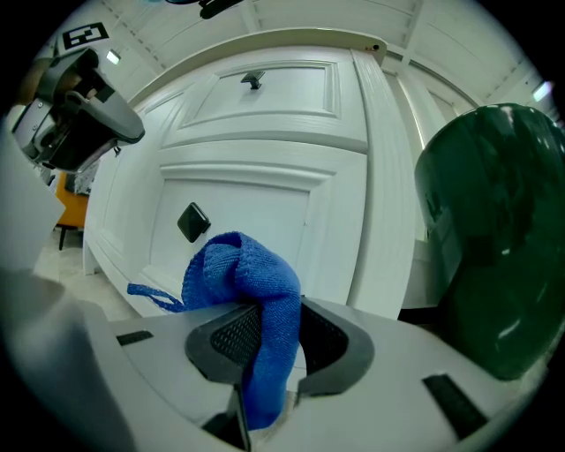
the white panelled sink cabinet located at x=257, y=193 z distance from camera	12.2 cm
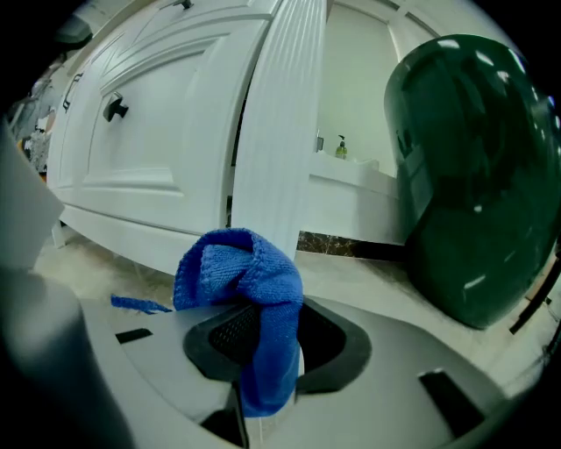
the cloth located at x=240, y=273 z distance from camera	8.0 cm
